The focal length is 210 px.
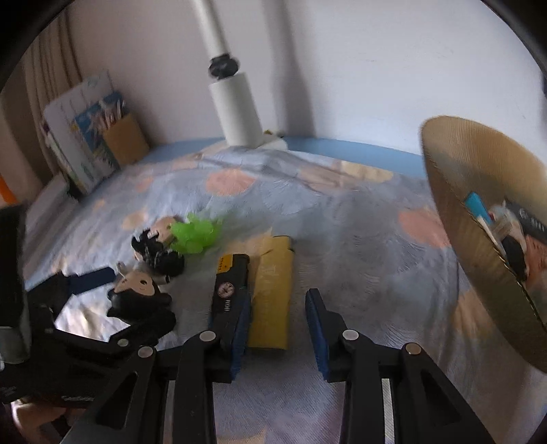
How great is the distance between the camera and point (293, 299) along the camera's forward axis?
133 millimetres

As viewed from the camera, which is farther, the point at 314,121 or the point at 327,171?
the point at 314,121

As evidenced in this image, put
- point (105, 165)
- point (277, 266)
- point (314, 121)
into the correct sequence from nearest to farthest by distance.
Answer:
point (277, 266) < point (314, 121) < point (105, 165)

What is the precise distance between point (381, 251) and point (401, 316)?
2.03 inches

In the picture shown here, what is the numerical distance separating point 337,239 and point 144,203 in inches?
10.08

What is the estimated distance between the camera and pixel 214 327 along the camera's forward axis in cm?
8.1

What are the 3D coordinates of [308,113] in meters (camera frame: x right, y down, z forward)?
(0.047, -0.184, 0.270)

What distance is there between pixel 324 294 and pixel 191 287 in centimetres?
10.2

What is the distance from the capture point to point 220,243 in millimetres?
174

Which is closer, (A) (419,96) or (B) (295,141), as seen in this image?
(A) (419,96)

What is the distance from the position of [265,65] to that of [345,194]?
0.229m

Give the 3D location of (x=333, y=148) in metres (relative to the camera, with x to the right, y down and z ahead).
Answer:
(0.079, -0.124, 0.265)

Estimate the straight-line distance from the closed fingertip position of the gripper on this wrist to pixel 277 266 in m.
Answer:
0.019

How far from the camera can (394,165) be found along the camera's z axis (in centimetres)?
21.6

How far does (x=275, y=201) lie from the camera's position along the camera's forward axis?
0.620ft

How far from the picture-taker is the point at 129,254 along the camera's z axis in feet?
0.637

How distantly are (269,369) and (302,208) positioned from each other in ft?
0.427

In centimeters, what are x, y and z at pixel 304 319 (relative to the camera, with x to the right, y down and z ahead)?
(1.7, 5.1, 12.3)

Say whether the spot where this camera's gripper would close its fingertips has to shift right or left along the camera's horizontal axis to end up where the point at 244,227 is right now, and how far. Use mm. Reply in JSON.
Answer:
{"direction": "left", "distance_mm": 28}

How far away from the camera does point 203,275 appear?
0.159m

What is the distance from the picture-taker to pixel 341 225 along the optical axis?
0.537ft

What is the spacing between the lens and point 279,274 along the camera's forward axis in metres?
0.133

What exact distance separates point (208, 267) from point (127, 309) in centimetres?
7.4

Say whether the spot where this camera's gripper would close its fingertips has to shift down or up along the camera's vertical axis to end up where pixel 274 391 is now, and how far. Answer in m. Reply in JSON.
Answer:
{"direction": "down", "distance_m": 0.052}

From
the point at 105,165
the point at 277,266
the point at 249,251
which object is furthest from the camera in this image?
the point at 105,165

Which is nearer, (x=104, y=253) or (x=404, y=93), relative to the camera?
(x=404, y=93)

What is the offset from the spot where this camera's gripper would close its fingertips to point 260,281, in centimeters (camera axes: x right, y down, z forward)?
(-1.1, -0.9, 0.2)
